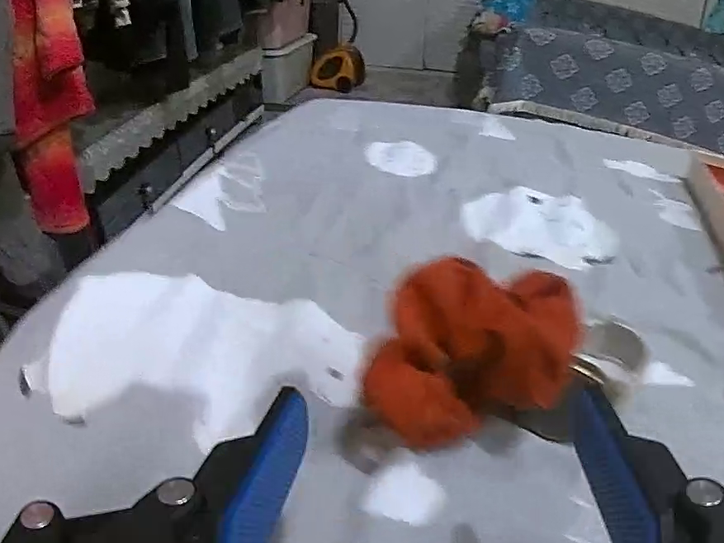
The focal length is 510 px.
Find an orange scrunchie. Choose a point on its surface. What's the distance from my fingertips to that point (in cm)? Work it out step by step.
Where the fingertips would meet: pixel (435, 390), depth ≈ 13.1 cm
Orange scrunchie: pixel (475, 343), depth ≈ 18.5 cm
Ahead = object depth - fingertip depth = 18.5 - 13.1 = 5.4 cm
Right of the fingertips ≈ 1.4 cm
Down from the fingertips ≈ -0.3 cm
Distance = √(ahead² + right² + down²) = √(5.4² + 1.4² + (-0.3)²) = 5.6 cm
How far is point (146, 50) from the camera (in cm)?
132.5
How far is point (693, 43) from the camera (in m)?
2.772
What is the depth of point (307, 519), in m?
0.168
